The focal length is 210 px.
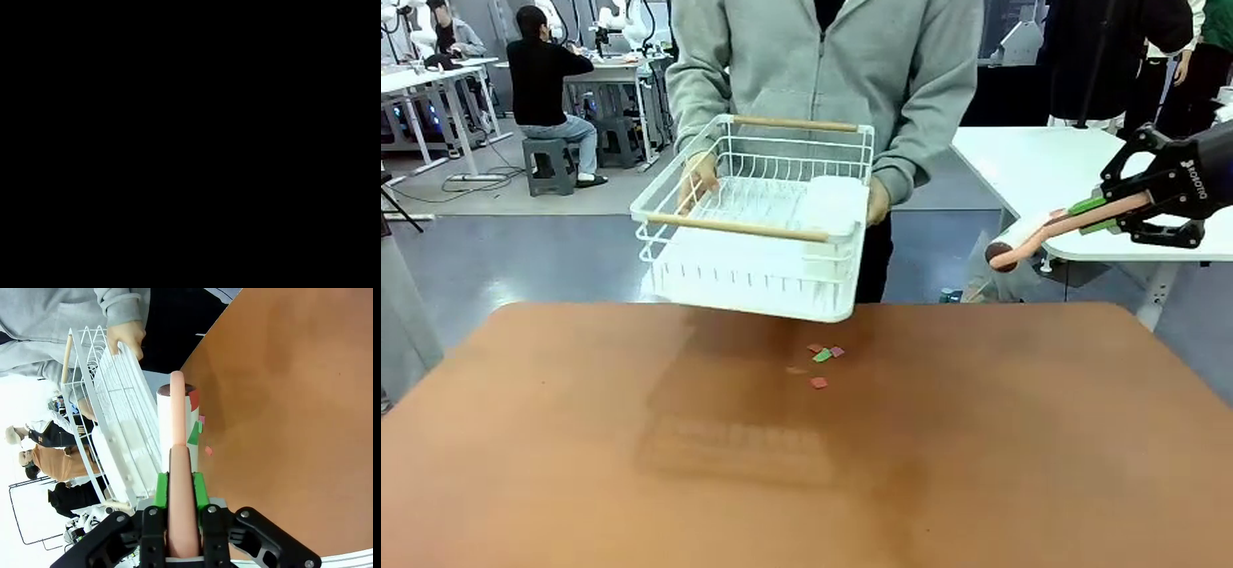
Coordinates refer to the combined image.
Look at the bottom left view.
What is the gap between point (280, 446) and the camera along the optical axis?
0.40m

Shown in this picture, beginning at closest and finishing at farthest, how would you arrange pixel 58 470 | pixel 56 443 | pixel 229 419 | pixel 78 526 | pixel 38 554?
1. pixel 229 419
2. pixel 78 526
3. pixel 56 443
4. pixel 58 470
5. pixel 38 554

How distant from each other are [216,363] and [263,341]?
146 mm

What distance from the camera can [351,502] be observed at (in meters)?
0.28

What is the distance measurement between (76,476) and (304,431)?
7.615 ft

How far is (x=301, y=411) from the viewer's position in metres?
0.35

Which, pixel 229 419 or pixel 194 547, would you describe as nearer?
pixel 194 547

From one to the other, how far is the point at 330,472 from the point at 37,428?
2.14m

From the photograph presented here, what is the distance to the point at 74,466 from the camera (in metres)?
2.04

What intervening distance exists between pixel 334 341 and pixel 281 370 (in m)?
0.12

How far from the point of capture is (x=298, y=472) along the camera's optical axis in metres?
0.38

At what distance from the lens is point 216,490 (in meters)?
0.60

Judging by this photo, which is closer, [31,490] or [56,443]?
[56,443]

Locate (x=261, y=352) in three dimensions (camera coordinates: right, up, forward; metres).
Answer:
(0.154, 0.165, 0.397)

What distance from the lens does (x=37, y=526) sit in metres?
2.62

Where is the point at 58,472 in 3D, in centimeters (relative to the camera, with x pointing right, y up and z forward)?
(-138.6, -43.4, 196.6)

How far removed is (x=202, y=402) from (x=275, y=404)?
232mm

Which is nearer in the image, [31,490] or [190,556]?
[190,556]

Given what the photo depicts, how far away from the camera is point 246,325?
1.346 ft

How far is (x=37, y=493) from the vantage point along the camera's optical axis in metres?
2.85

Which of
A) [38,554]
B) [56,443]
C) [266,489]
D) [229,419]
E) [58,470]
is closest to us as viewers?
[266,489]

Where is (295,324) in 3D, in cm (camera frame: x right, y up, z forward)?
(20.1, 20.0, 32.0)

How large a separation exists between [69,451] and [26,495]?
1836 mm
